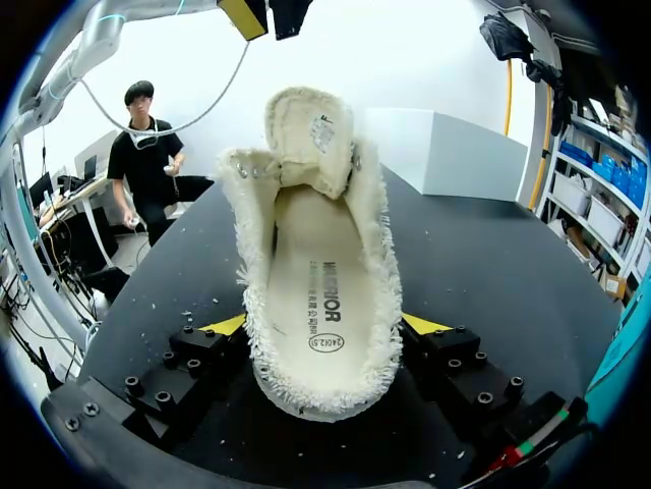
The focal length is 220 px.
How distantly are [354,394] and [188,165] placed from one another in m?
1.780

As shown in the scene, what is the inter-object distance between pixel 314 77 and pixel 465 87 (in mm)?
1136

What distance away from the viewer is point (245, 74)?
1027 mm

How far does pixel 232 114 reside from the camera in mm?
1178

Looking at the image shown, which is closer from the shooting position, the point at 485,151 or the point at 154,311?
the point at 154,311

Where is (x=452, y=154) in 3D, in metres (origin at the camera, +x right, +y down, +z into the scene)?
(0.208, -0.146, 0.293)

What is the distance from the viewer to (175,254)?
18.5 centimetres

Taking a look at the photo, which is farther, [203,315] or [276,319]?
[203,315]

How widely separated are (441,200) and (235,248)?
313 millimetres

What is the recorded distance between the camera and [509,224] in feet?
0.850

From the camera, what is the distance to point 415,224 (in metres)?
0.245

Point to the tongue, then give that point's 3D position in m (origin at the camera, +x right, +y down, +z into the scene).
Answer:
(308, 132), at (-0.014, -0.085, 0.153)

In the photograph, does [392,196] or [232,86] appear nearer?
[392,196]

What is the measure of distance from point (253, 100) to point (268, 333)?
4.971 feet

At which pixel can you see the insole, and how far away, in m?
[320, 286], 0.127 m

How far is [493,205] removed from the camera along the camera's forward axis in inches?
12.73

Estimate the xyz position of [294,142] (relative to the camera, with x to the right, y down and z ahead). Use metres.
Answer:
(-0.026, -0.080, 0.158)

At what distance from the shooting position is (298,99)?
0.437ft

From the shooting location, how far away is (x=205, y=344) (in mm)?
64
